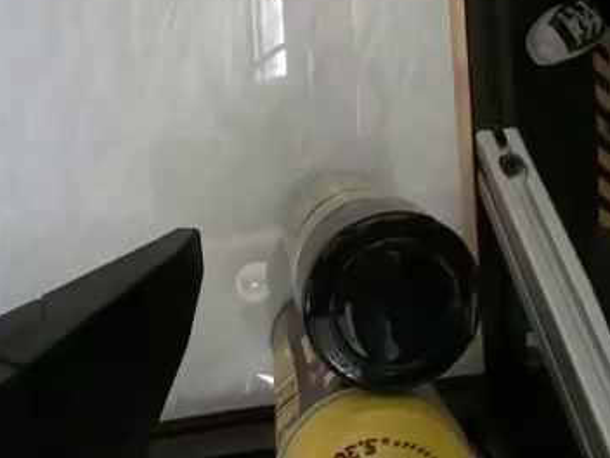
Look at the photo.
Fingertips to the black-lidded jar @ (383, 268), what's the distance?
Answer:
2.5 centimeters from the fingertips.
